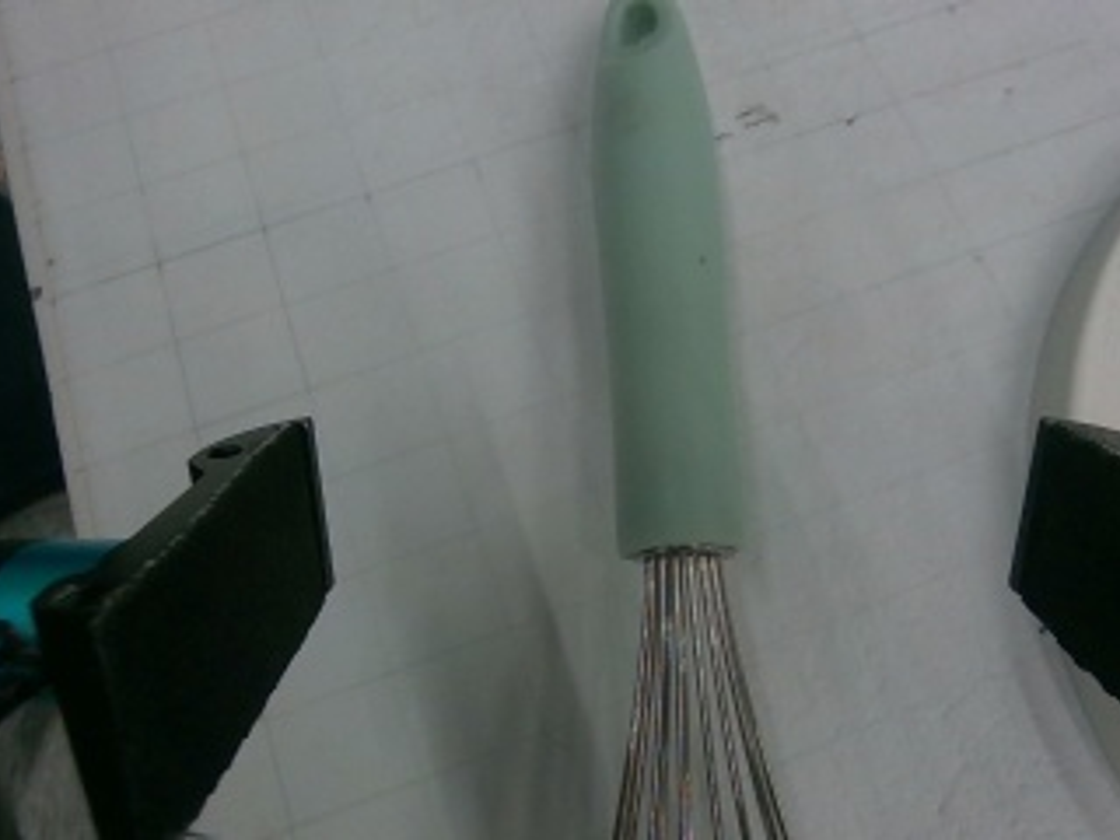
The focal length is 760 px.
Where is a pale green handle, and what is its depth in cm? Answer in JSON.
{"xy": [656, 201], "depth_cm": 14.0}
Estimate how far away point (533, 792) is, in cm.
13.6
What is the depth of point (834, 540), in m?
0.147
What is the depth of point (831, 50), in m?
0.176
